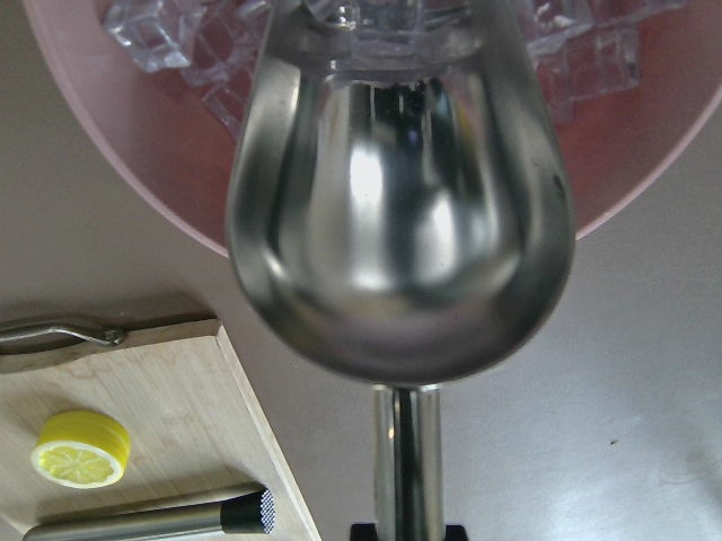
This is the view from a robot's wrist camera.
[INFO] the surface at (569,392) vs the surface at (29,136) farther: surface at (569,392)
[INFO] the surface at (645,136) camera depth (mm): 181
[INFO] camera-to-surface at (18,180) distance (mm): 266
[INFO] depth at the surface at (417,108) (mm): 123
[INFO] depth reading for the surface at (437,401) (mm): 117
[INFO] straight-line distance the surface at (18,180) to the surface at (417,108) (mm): 237
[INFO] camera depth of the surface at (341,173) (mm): 122
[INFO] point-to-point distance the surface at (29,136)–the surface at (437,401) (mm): 243
